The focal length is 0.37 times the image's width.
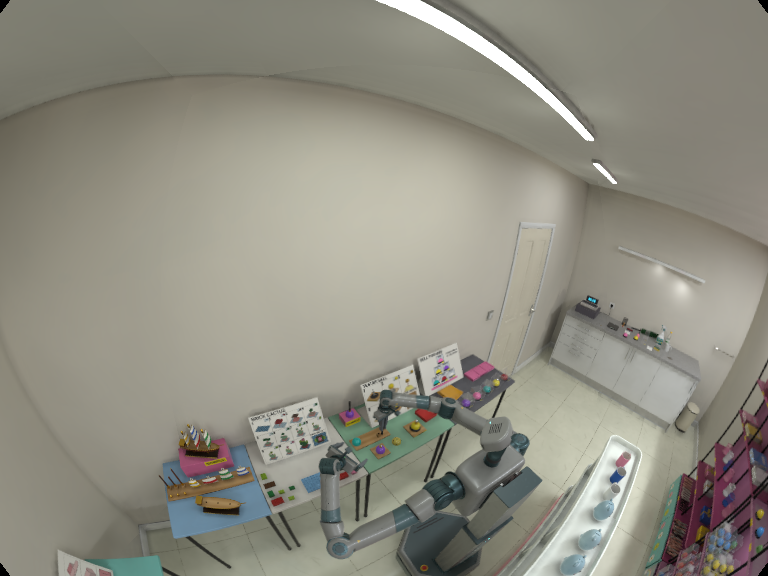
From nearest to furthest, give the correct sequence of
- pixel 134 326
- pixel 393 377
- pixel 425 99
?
pixel 134 326 < pixel 425 99 < pixel 393 377

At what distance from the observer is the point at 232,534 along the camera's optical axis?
52.17 inches

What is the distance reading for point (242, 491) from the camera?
1.09m

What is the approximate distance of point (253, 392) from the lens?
1.33m

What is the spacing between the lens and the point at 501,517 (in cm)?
76.5

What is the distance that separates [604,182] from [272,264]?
3693mm

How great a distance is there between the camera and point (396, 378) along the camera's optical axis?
5.944ft

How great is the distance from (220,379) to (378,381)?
0.95 meters

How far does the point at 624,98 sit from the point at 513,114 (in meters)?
0.68

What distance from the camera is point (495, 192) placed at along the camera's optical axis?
1.91 meters

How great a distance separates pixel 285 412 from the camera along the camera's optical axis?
1.41 meters

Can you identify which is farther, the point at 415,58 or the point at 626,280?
the point at 626,280

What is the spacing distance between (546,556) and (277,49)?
231.1 cm

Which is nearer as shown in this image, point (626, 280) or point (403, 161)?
point (403, 161)

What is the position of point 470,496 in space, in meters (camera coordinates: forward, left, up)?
(0.848, -0.330, -0.796)

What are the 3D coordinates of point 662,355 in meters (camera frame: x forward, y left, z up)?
(2.242, -3.450, -0.836)

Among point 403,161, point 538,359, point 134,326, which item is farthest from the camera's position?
point 538,359

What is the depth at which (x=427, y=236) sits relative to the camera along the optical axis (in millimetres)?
1662

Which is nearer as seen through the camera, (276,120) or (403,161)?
(276,120)

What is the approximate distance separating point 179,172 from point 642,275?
15.551ft

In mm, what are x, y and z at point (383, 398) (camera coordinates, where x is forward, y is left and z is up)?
(1393, 3, -570)

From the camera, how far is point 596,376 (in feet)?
9.91

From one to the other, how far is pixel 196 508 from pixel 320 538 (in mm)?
1021
